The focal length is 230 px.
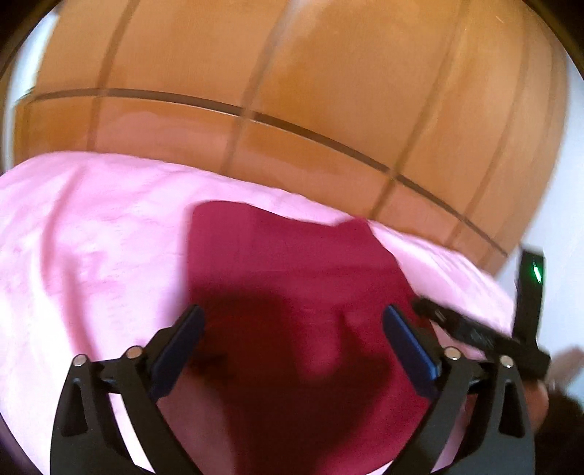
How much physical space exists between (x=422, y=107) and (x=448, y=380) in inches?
22.94

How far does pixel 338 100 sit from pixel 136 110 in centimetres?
44.7

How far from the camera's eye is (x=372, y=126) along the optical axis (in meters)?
0.44

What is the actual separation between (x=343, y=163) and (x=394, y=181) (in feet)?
0.50

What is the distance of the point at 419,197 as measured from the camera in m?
0.56

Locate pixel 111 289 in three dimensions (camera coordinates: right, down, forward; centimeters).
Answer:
(-17.8, 4.1, 16.4)

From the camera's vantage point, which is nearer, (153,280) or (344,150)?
(153,280)

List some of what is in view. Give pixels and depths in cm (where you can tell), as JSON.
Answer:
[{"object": "wooden panelled headboard", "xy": [292, 91], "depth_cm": 38.1}, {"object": "dark red garment", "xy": [292, 278]}, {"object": "pink bedspread", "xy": [91, 256]}]

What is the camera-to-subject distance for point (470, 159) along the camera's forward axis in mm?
490

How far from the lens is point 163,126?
381 mm

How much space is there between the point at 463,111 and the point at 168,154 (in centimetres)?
76.6

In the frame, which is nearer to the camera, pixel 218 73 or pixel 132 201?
pixel 132 201

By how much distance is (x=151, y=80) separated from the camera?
305 mm

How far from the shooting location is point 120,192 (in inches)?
10.81

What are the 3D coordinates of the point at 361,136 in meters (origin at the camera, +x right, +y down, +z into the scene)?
(0.152, -0.252, 0.453)

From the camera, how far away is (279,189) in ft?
1.54

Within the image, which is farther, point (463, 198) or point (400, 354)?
point (463, 198)

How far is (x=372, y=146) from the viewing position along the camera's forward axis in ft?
1.54
